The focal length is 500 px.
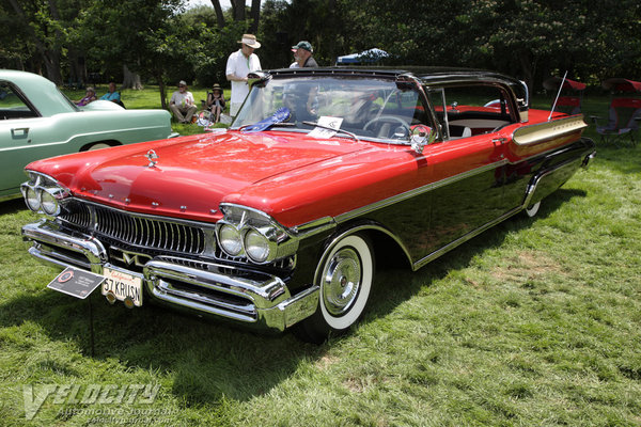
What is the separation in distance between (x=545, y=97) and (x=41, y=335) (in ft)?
73.6

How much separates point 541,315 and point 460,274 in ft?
2.36

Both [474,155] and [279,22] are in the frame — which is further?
[279,22]

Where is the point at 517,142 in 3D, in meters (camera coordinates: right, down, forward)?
(1.71, -0.62, 4.34)

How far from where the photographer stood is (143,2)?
1358 cm

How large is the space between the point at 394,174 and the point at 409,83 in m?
0.83

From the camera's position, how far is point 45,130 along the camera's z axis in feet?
17.8

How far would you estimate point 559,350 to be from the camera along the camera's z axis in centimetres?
288

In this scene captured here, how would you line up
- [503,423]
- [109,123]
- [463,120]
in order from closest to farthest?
[503,423] → [463,120] → [109,123]

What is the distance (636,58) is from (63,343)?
14106 millimetres

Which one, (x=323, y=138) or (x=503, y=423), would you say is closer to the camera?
(x=503, y=423)

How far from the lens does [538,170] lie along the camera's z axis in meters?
4.83

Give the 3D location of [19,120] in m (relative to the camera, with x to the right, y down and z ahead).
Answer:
(-3.22, -1.00, 5.36)

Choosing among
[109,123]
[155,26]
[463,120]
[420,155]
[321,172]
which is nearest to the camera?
[321,172]

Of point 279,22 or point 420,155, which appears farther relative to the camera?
point 279,22

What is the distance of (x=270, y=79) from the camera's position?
13.3 feet

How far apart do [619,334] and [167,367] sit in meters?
2.68

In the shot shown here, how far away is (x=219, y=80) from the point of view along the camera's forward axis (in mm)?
29125

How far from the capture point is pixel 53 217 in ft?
10.5

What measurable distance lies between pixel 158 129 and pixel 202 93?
64.6ft

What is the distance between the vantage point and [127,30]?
529 inches

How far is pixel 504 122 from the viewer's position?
4812 millimetres

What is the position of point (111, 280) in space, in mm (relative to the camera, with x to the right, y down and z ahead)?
(-1133, 362, 2719)
